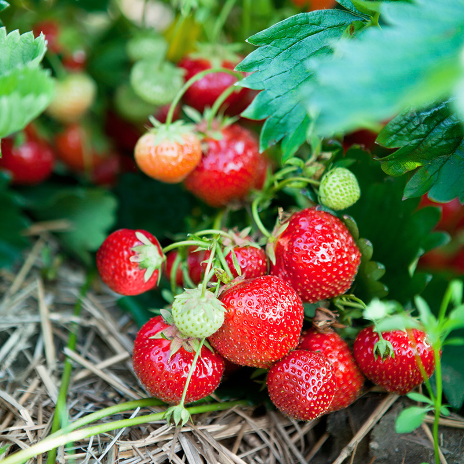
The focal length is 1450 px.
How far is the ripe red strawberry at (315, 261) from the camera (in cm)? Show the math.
Opposite edges: (313, 208), (313, 303)
True size ≈ 3.7 cm
Apparent size = 303 - 208 = 95 px
Depth = focal length · true size / apparent size = 1450 · 3.7 / 95 = 56.5 cm
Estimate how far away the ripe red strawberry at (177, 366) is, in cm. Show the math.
Opposite edges: (137, 333), (217, 386)
True size ≈ 3.7 cm
Apparent size = √((217 - 137)² + (386 - 333)²) = 96 px
Depth = focal length · true size / apparent size = 1450 · 3.7 / 96 = 55.9 cm
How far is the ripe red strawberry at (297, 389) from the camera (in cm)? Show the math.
Opposite edges: (301, 350), (301, 420)
True size ≈ 2.7 cm
Apparent size = 420 - 350 = 70 px
Depth = focal length · true size / apparent size = 1450 · 2.7 / 70 = 55.9 cm
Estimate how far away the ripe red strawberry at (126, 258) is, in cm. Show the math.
Opposite edges: (96, 259), (164, 259)
True size ≈ 2.7 cm
Apparent size = 164 - 96 = 68 px
Depth = focal length · true size / apparent size = 1450 · 2.7 / 68 = 57.6 cm
